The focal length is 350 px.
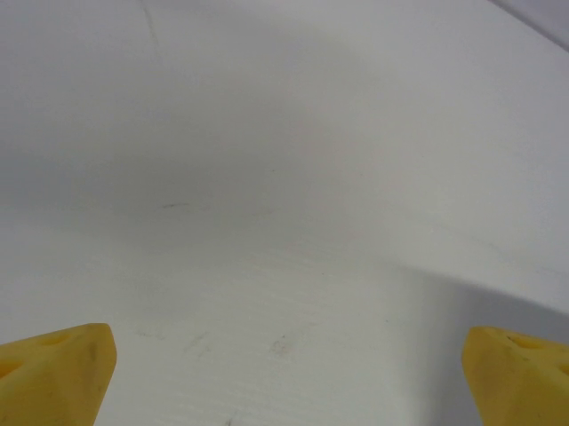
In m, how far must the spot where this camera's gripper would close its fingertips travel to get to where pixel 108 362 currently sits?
0.049

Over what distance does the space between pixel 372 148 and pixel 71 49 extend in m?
0.201

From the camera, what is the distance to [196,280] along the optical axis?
0.622 ft

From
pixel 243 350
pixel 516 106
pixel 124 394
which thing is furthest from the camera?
pixel 516 106

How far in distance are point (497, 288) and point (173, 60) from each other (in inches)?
11.26

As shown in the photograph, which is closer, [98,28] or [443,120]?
[98,28]

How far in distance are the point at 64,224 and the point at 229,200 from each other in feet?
0.284

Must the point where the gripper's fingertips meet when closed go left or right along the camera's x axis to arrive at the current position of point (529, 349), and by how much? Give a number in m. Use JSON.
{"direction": "right", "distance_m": 0.052}

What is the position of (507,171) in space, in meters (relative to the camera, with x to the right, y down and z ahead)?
(0.201, -0.037, 0.307)

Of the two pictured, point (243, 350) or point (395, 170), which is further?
point (395, 170)

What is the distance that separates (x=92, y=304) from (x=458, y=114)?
309 millimetres

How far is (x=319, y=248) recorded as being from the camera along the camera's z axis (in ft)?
0.726

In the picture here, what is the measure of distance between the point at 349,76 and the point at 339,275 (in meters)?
0.153

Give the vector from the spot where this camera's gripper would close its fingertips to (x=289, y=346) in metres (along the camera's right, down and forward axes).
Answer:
(0.003, 0.042, 0.106)

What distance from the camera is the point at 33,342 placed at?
7.9 cm

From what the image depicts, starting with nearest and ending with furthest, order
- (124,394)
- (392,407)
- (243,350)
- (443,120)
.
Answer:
(124,394) → (243,350) → (392,407) → (443,120)

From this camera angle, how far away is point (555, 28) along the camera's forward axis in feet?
1.331

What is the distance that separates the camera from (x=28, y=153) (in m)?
0.175

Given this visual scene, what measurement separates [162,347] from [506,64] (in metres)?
0.401

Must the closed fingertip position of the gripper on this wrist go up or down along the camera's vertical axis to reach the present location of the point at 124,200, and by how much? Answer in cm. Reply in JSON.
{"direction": "up", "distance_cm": 4.1}

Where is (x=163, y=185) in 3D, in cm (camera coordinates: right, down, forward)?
(-6.7, -1.6, 19.6)

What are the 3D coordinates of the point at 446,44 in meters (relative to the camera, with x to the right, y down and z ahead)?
(0.154, -0.157, 0.321)

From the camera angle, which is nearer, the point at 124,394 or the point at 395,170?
the point at 124,394

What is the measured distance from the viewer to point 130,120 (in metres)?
0.198

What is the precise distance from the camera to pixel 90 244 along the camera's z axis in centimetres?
17.5

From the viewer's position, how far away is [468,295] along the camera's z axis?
0.839 ft

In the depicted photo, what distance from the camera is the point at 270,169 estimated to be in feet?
0.731
